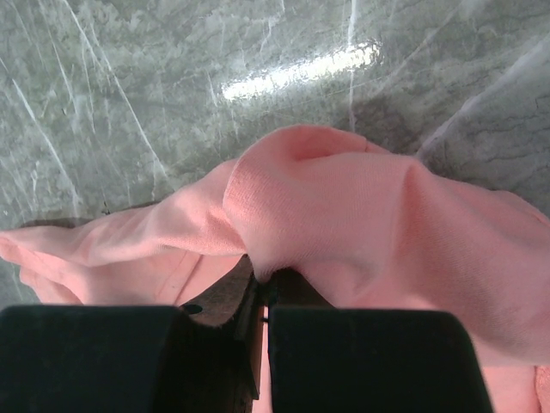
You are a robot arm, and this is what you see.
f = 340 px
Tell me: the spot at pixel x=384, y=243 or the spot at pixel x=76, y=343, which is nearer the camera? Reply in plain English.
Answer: That's the spot at pixel x=76, y=343.
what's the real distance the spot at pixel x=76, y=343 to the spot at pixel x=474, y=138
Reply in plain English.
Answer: It's about 14.4 centimeters.
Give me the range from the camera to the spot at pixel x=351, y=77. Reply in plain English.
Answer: Estimated at 14.4 centimeters.
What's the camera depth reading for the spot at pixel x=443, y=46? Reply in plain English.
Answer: It's roughly 12.4 centimeters from the lens.
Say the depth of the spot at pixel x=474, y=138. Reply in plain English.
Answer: The depth is 13.2 centimeters.
